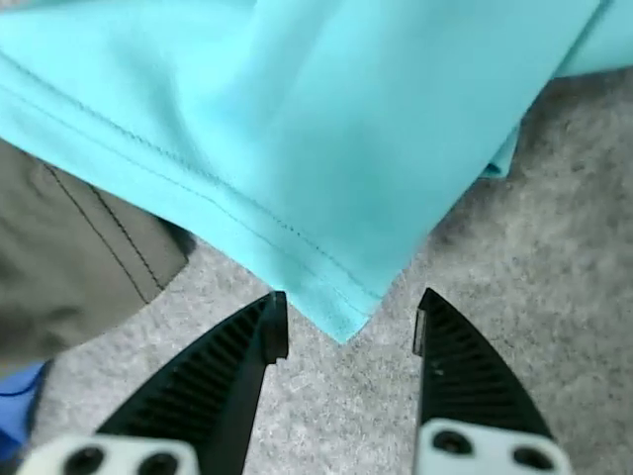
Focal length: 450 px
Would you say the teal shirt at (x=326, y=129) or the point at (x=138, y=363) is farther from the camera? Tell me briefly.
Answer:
Looks like the point at (x=138, y=363).
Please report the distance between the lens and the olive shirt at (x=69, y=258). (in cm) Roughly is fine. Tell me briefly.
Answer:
Its depth is about 14 centimetres.
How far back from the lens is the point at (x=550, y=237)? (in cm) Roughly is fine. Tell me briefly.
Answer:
Roughly 14 centimetres from the viewpoint.
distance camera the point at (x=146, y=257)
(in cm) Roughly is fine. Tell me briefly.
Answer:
Its depth is about 14 centimetres.
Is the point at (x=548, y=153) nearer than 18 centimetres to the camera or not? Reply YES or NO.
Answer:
YES
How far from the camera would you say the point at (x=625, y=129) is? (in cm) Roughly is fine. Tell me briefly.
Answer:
The depth is 13 centimetres.
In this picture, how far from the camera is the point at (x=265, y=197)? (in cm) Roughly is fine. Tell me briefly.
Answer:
13 centimetres from the camera.
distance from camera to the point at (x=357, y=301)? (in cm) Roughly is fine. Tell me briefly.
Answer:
Close to 14 centimetres.
